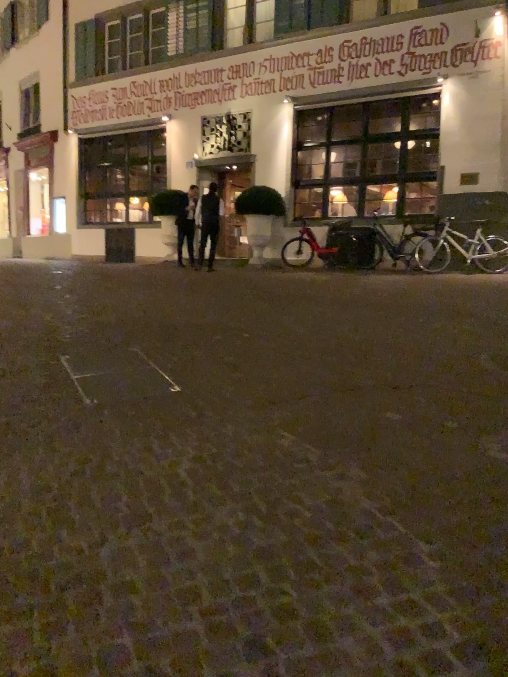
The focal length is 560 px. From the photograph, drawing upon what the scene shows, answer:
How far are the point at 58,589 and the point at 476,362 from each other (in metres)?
3.64

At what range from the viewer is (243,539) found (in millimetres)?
2238

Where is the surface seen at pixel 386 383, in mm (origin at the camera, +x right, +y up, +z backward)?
(979, -385, -4137)

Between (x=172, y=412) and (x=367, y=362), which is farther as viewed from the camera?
(x=367, y=362)

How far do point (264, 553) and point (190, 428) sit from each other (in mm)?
1263

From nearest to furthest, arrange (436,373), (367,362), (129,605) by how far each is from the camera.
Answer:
(129,605) → (436,373) → (367,362)

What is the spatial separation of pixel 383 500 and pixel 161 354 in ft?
9.11

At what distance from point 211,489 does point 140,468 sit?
0.43 meters

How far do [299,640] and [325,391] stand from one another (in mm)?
2339

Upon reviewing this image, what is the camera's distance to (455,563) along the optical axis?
210 centimetres

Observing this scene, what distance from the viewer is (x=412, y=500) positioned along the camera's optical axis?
99.9 inches

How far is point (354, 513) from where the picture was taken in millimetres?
2436

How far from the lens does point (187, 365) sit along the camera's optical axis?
15.0 ft

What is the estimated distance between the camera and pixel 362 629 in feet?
5.83

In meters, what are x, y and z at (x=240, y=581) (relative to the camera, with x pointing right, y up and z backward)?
(-0.04, -0.89, -2.00)

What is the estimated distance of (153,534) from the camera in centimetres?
227

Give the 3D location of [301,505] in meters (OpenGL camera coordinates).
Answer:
(0.22, -0.77, -2.49)

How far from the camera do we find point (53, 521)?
7.71ft

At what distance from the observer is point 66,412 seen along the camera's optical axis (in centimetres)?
355

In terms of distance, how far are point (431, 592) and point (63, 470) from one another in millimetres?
1778

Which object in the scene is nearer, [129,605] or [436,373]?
[129,605]

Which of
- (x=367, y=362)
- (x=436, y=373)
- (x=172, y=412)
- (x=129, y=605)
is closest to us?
(x=129, y=605)
